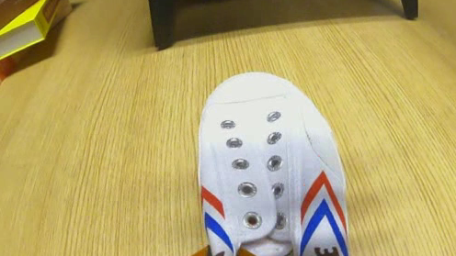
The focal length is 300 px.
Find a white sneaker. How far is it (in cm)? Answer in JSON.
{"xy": [301, 210], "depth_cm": 14.4}
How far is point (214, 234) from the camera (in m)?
0.146
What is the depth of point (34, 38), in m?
0.331
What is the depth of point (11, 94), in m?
0.323
